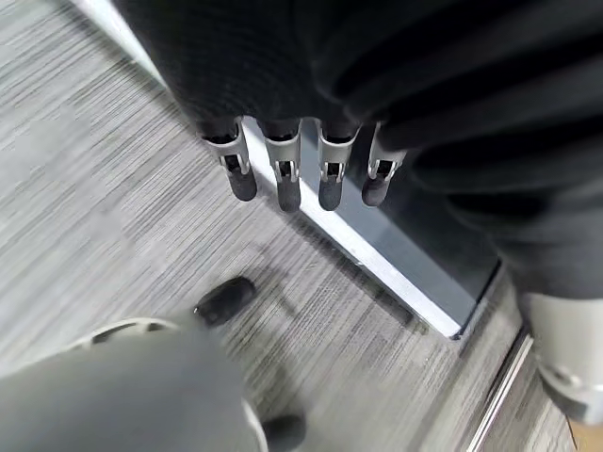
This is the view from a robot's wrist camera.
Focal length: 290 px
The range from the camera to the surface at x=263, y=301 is 57.3 centimeters.
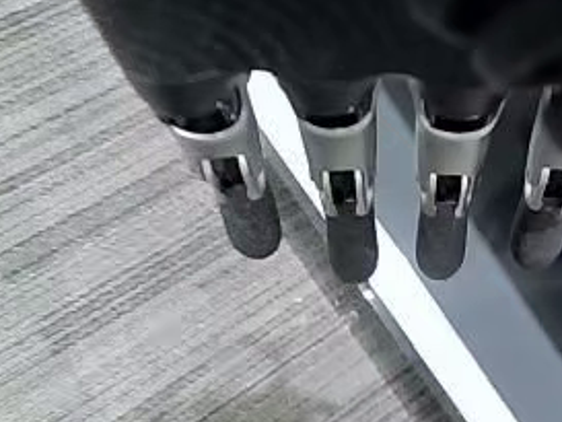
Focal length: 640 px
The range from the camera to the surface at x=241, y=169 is 14.1 centimeters.
